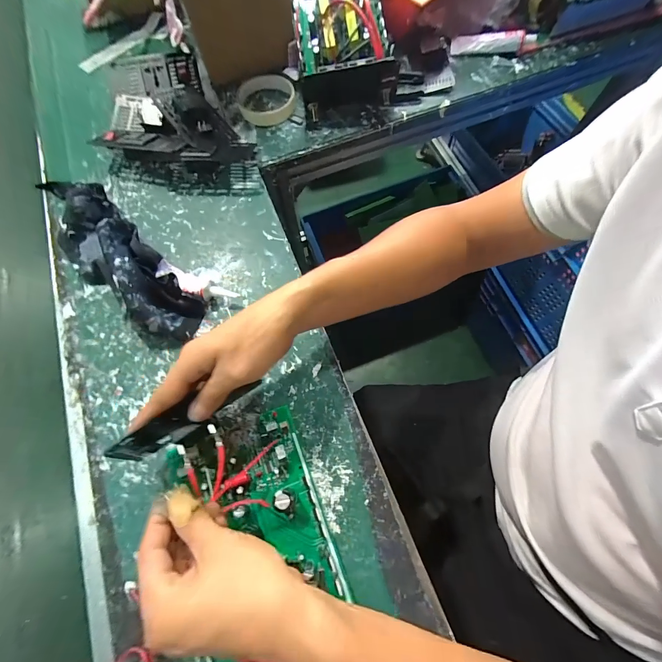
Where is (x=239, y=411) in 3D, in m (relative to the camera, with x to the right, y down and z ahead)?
(-0.096, 0.085, 0.338)

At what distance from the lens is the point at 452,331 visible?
112.1 cm

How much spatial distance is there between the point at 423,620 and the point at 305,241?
39.06 inches

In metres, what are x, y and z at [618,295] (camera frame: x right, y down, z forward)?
(0.203, -0.025, 0.227)

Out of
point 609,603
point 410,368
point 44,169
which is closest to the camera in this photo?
point 609,603

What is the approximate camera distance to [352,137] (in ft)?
1.526

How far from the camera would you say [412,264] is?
324 mm

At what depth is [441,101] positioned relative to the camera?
478 millimetres

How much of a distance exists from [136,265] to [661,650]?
649 mm

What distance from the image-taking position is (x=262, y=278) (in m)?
0.392

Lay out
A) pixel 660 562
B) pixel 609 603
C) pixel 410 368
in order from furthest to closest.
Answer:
pixel 410 368, pixel 609 603, pixel 660 562

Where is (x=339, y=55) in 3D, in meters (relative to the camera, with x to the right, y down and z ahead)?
(0.011, -0.366, 0.426)

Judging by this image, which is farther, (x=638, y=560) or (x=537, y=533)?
(x=537, y=533)

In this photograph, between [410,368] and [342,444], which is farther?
[410,368]

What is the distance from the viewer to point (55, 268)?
40.2 centimetres

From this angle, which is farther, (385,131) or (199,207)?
(385,131)

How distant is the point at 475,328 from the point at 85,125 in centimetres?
110.0

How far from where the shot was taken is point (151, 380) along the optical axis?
35.1 cm

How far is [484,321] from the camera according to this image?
1.088 metres

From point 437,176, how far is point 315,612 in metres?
1.137

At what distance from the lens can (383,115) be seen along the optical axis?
473 mm

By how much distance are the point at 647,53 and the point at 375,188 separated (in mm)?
787

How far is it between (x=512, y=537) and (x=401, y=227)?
41.5 centimetres
